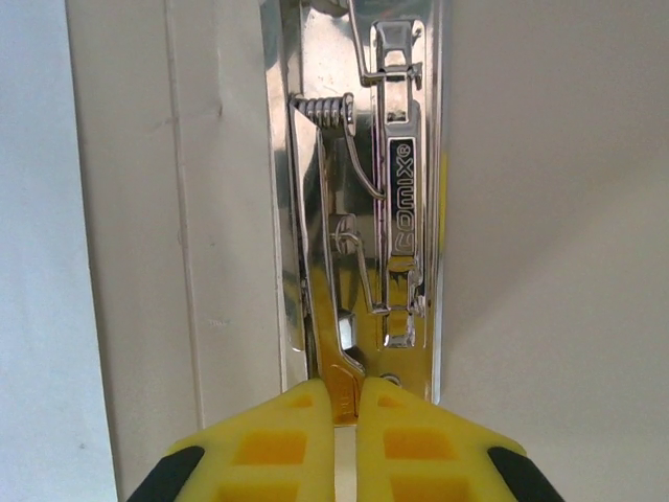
Camera-to-metal clip located at (402, 209) range? No need to be exact. Reply in plain English.

9cm or so.

please estimate depth for pixel (91, 407)
No need to be exact. Reply in plain English.

Approximately 10cm.

For this image, determine the depth of pixel (353, 392). No need to be exact. Reply in plain English.

I'd say 9cm.

What is the depth value of pixel (176, 424)? No need to be exact. Reply in plain English.

Looks like 10cm.

Compute the depth of pixel (619, 347) in camera coordinates. No need to be exact. Reply in plain English.

Roughly 9cm.

What depth does the camera see pixel (245, 311) at? No need to be exact. Reply in plain English.

That's 9cm.

